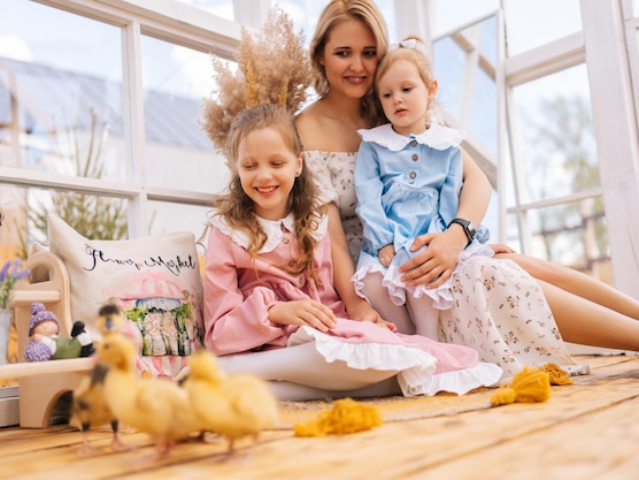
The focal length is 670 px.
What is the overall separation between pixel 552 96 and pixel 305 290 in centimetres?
140

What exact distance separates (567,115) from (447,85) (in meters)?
0.53

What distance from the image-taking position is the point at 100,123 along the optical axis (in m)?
2.08

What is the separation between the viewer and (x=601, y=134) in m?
2.33

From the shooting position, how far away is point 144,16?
6.93 feet

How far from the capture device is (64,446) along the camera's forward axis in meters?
1.23

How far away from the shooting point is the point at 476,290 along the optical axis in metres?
1.73

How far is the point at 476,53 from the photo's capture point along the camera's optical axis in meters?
2.77

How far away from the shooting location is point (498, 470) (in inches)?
32.1

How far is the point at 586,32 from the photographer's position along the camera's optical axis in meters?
2.37

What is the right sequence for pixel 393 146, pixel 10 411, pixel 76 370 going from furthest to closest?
pixel 393 146
pixel 10 411
pixel 76 370

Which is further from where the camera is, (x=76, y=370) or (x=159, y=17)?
(x=159, y=17)

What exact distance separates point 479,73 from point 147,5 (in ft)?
4.51

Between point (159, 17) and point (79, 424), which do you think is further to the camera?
point (159, 17)

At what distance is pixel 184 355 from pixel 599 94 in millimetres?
1679

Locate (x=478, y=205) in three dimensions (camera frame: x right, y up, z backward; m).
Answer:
(0.47, 0.10, -1.97)

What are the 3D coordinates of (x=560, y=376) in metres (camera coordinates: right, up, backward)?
(0.57, -0.33, -1.58)

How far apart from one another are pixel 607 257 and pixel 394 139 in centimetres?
99

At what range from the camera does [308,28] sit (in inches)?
109

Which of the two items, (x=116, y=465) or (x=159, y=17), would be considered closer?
(x=116, y=465)

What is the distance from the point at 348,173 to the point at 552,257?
3.35 feet

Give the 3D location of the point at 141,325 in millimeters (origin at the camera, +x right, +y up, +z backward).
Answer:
(-439, -210, -1646)

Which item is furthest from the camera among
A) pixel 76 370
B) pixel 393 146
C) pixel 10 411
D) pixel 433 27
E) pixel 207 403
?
pixel 433 27
